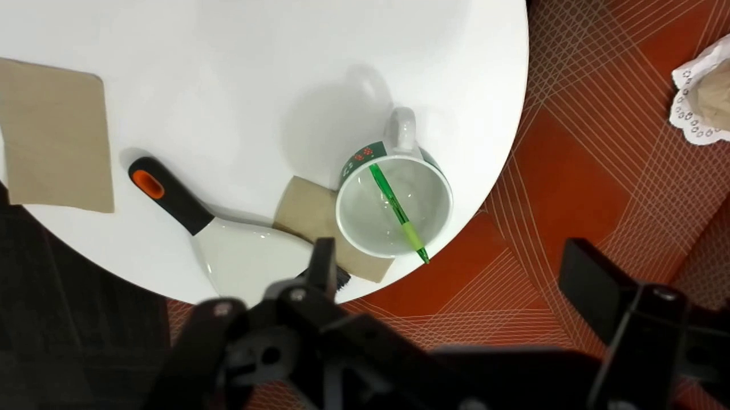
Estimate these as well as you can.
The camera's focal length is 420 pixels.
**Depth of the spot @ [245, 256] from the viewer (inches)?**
20.0

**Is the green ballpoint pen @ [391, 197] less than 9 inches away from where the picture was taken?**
No.

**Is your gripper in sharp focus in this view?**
No, the dark gripper parts along the bottom look blurry compared with the tabletop items.

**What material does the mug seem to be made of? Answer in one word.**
Ceramic

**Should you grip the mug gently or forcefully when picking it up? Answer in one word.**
Gently

